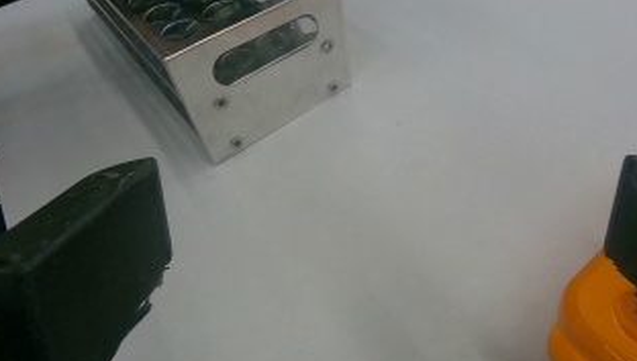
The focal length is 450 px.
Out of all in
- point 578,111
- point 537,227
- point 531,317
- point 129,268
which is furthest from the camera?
point 578,111

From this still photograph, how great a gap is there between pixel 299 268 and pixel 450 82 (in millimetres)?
153

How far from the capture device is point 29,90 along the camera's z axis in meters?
0.34

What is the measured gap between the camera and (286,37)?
24.3 centimetres

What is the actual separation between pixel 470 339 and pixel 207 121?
16.8cm

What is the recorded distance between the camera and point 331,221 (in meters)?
0.23

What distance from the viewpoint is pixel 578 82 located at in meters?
0.26

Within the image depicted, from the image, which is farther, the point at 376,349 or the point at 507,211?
the point at 507,211

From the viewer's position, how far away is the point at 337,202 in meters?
0.23

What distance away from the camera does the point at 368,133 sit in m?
0.26

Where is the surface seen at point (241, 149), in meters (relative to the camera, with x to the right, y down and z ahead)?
(-0.044, -0.018, 0.266)

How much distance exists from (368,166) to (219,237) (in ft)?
0.29

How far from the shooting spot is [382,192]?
231 mm

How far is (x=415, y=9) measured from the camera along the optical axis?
335 millimetres

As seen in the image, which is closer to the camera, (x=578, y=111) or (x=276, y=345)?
(x=276, y=345)

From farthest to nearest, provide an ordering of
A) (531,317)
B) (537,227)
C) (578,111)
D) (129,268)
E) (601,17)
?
1. (601,17)
2. (578,111)
3. (537,227)
4. (531,317)
5. (129,268)

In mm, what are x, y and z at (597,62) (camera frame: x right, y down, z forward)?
(177, -75, 266)

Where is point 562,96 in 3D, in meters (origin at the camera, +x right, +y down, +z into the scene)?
(0.146, -0.050, 0.252)

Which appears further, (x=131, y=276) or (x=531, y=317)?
(x=531, y=317)

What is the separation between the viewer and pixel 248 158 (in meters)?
0.26

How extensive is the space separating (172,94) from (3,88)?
0.614 feet

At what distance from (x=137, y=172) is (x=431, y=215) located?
16.3cm

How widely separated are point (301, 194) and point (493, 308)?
0.11 meters
